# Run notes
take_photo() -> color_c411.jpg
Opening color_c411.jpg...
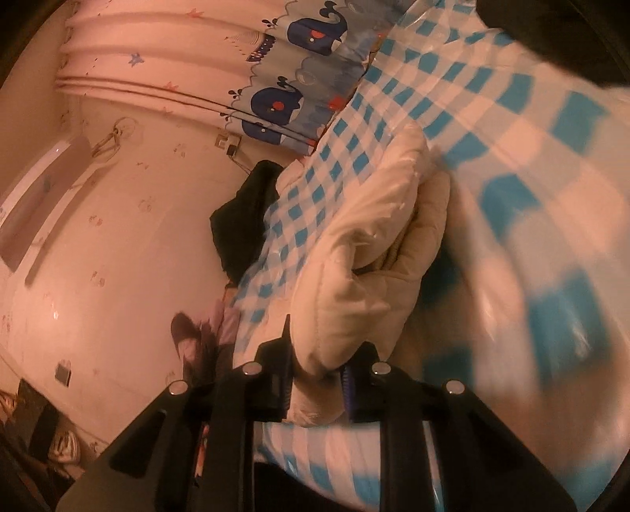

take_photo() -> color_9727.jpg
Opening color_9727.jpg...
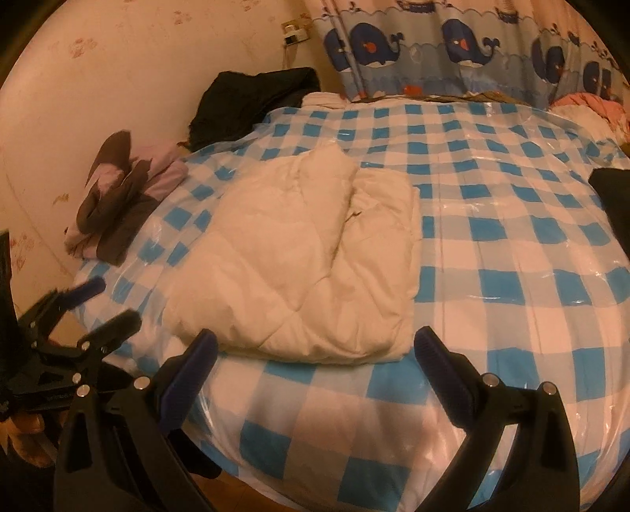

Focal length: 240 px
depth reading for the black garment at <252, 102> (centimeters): 74
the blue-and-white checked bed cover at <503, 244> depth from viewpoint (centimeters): 27
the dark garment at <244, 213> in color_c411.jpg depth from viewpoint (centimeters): 105
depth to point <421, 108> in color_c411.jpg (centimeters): 36
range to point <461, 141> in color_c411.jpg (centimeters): 24
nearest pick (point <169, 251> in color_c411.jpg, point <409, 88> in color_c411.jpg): point <409, 88> in color_c411.jpg
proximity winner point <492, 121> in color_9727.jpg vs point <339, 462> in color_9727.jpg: point <339, 462> in color_9727.jpg
